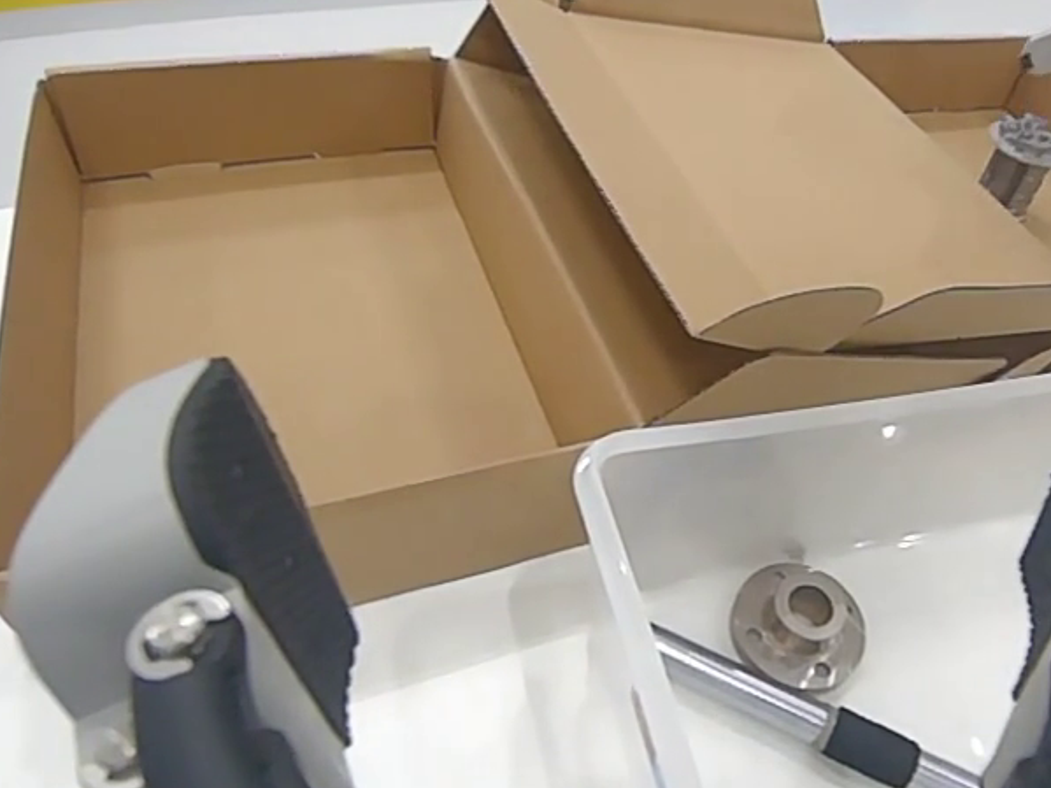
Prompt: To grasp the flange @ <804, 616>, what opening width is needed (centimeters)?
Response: roughly 5.7 cm

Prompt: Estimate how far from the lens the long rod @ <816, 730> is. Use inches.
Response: roughly 12.7 in

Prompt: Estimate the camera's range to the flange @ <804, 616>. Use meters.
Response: roughly 0.347 m

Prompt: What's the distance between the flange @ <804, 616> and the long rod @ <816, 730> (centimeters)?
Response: roughly 4.5 cm

